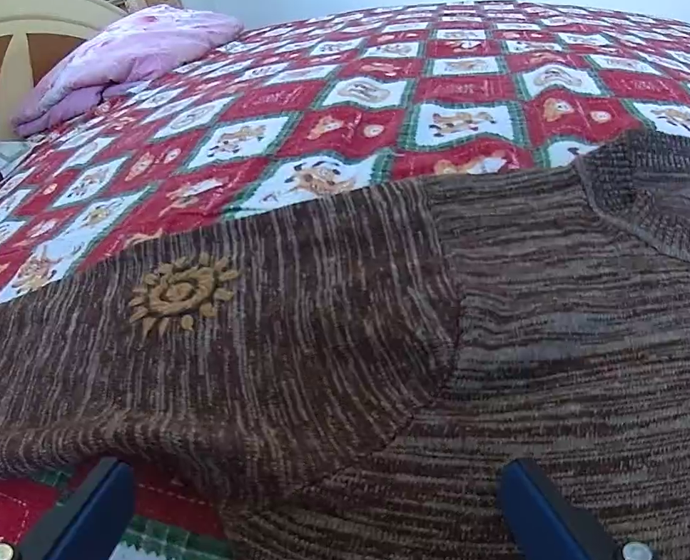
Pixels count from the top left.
Which is nearest the camera out of the brown knit sweater at pixel <578, 392> and the folded pink blanket at pixel <127, 57>?
brown knit sweater
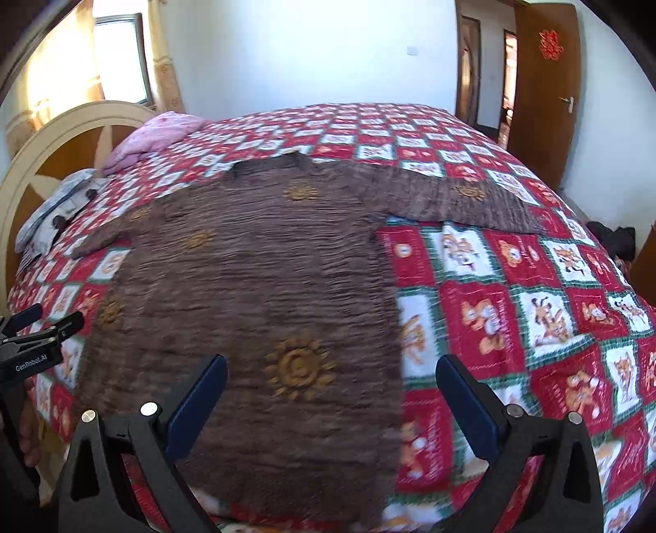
Which is nearest the camera out of the point at <398, 240> and the bedspread at pixel <533, 312>?
bedspread at pixel <533, 312>
